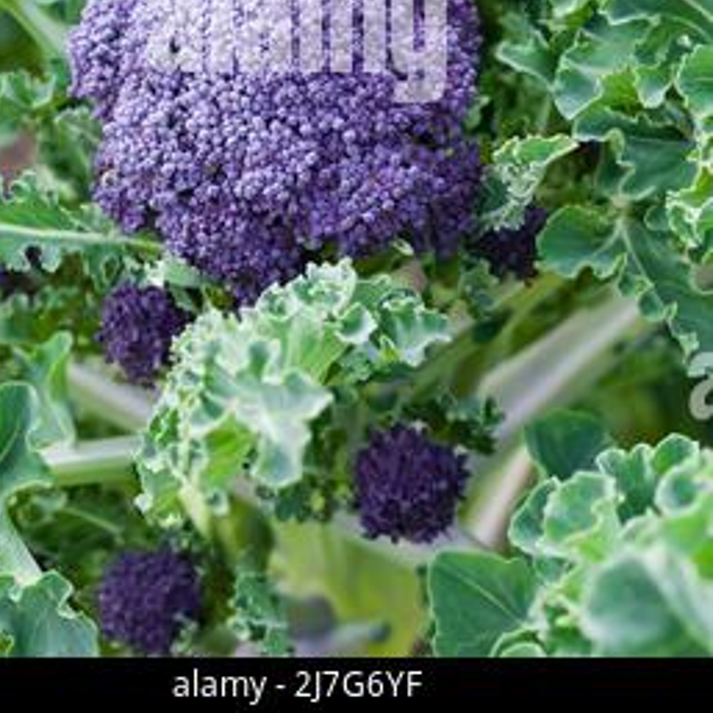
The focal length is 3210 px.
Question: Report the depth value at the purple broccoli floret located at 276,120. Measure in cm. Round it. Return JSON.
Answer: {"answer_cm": 75}

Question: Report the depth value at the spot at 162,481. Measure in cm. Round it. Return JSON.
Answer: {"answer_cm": 71}

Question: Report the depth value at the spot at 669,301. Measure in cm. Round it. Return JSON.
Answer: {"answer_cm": 76}

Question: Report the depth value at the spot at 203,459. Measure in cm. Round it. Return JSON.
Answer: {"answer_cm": 69}

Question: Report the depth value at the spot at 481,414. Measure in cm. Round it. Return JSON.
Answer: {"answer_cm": 80}

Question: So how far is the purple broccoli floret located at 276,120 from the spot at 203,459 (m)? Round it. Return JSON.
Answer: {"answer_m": 0.10}

